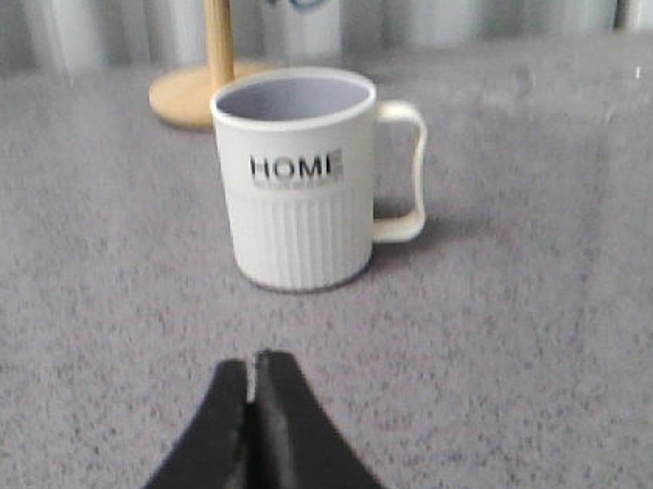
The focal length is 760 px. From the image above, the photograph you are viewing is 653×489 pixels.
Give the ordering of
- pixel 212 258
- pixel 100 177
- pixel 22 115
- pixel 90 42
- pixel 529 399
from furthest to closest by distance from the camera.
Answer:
1. pixel 90 42
2. pixel 22 115
3. pixel 100 177
4. pixel 212 258
5. pixel 529 399

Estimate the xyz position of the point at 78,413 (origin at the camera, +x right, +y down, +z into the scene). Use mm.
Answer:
(-107, 73, 328)

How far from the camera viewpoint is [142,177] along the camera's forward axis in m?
0.528

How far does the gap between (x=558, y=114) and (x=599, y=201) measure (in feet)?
0.451

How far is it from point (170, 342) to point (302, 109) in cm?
14.7

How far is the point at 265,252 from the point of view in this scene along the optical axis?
15.31 inches

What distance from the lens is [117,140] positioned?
0.589m

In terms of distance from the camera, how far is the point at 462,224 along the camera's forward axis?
453 mm

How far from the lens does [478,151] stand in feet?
1.762

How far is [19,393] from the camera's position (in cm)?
34.0

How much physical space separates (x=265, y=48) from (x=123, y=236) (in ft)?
1.265

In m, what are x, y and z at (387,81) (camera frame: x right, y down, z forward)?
(0.053, -0.142, 0.670)

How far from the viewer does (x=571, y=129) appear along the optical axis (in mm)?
560

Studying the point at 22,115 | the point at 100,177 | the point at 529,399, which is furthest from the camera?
the point at 22,115

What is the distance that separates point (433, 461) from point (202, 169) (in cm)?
30.0

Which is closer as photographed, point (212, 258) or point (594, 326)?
point (594, 326)

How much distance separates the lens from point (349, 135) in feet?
1.182

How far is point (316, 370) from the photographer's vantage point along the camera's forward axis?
348 mm

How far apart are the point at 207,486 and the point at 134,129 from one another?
559 mm

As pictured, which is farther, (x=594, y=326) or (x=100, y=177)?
(x=100, y=177)

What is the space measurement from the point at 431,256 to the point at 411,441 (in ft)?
0.447

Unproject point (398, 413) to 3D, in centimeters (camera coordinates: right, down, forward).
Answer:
(2.9, 6.9, 32.2)
